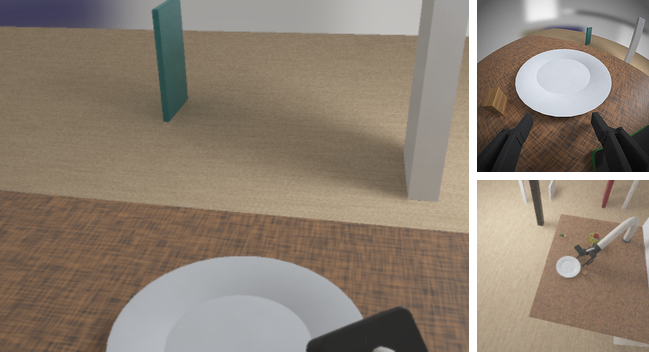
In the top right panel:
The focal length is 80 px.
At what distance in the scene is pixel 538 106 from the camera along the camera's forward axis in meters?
0.127

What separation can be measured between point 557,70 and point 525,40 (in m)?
0.386

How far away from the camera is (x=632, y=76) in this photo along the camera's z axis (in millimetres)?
197

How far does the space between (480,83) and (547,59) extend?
253 millimetres

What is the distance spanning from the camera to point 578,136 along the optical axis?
0.108 metres

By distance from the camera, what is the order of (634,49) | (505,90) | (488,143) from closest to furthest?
1. (488,143)
2. (505,90)
3. (634,49)

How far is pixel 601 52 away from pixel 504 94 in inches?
13.43

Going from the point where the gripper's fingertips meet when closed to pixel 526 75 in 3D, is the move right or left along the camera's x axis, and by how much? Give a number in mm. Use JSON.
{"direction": "left", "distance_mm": 84}

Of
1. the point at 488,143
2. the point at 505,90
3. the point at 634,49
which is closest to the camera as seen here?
the point at 488,143

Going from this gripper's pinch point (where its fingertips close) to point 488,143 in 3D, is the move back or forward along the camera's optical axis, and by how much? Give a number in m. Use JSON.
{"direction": "back", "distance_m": 0.033}

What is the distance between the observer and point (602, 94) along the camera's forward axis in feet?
0.462

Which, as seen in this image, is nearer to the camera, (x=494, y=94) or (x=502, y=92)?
(x=494, y=94)

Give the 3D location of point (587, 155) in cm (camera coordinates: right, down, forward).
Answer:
(3.4, 9.8, 8.7)

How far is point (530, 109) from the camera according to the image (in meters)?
0.138

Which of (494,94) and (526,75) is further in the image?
(526,75)

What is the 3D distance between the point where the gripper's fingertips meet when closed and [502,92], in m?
0.123

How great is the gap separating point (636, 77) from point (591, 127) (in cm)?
22.6

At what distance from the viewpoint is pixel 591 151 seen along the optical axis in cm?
9.0

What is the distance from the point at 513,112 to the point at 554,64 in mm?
155

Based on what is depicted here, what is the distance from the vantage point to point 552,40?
0.379 metres

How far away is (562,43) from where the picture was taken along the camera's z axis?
346mm

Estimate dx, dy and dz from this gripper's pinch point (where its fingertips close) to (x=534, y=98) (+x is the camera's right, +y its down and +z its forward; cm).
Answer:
(-4.7, -2.7, 2.2)

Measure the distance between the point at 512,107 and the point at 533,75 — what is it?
0.088 m

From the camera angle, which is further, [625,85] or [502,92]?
[625,85]

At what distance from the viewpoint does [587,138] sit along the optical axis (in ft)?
0.344

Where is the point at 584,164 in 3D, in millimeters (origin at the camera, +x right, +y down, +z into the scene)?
(30, 109, 78)

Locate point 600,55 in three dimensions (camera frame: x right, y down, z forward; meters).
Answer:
(0.136, -0.110, 0.269)
